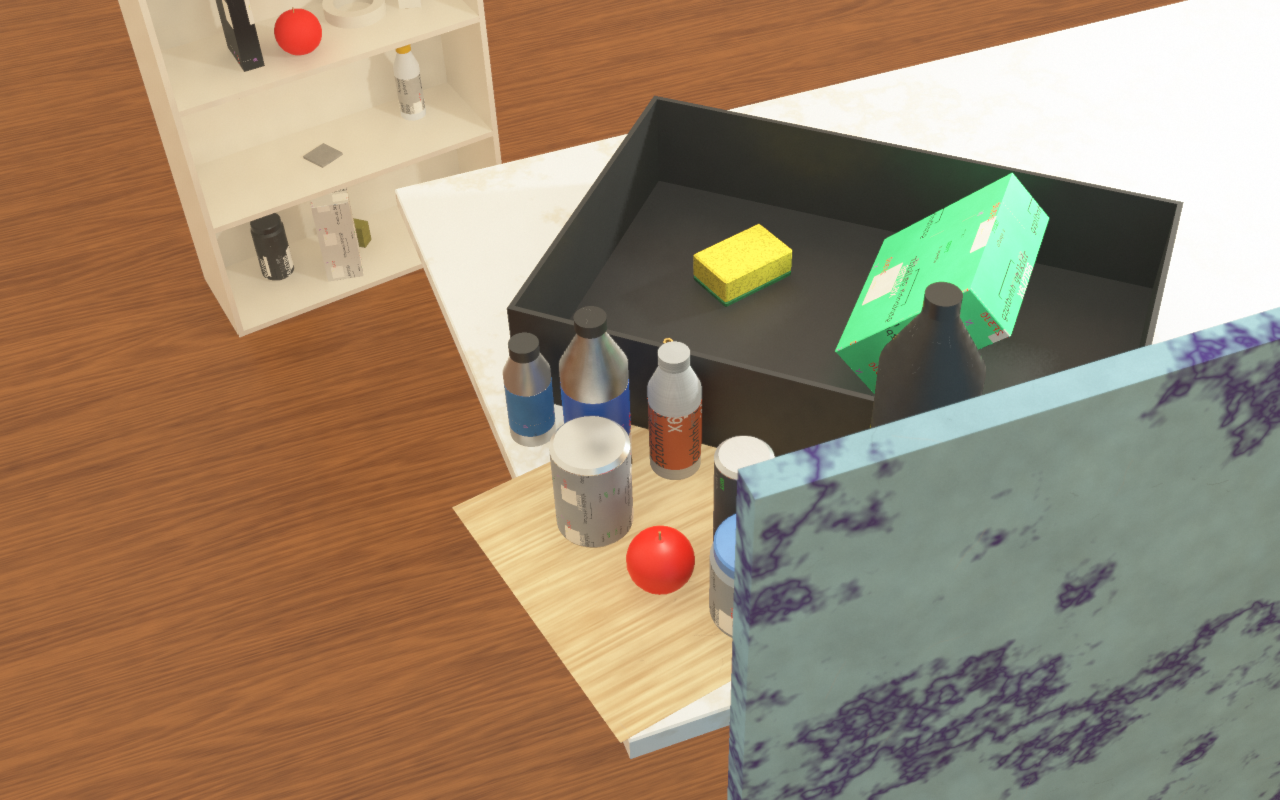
> Does the box at x=956, y=252 lie beyond 0.6 m of the camera? (Y/N)
Y.
> Camera-to-can at x=592, y=481 range, in m? Roughly is fine.
Around 1.3 m.
> which of the spot at x=826, y=401 and the spot at x=568, y=689 does the camera see from farther away
The spot at x=568, y=689.
> Range to the spot at x=1034, y=240, in m? Roughly is fine.
Around 1.5 m.
